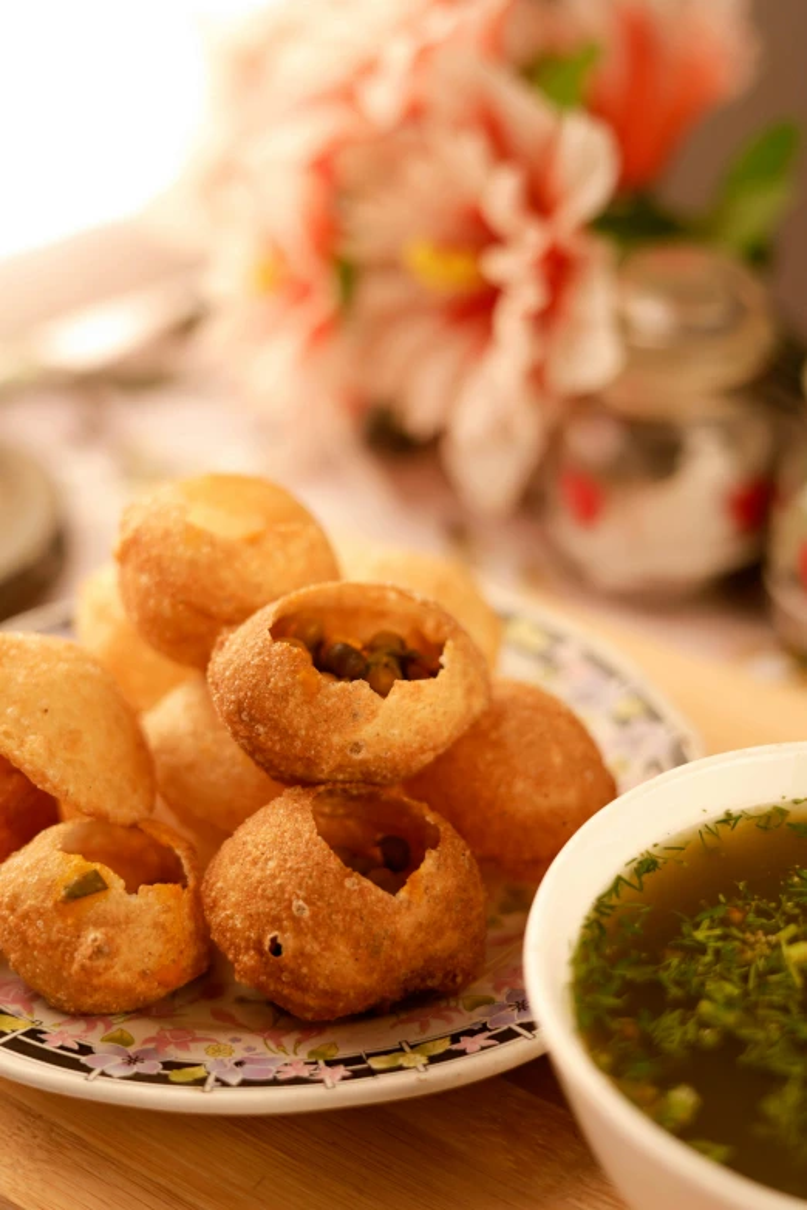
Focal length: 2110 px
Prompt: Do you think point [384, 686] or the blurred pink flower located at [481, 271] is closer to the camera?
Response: point [384, 686]

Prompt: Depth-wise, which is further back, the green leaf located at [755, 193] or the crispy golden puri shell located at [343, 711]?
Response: the green leaf

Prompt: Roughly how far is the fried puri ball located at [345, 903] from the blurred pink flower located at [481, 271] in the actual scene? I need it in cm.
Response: 23.3 centimeters

